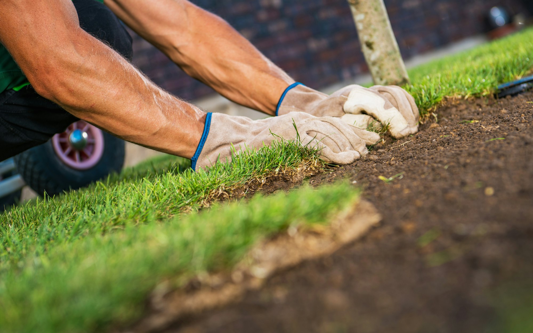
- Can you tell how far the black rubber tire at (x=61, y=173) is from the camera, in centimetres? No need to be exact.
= 108
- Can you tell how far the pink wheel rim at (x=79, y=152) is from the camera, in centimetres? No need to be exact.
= 115
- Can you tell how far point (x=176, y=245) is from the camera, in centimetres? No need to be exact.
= 46
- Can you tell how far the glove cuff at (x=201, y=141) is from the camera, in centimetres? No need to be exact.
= 75
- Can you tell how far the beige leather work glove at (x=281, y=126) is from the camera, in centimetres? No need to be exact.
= 75
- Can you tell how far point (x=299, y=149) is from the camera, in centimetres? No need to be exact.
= 72
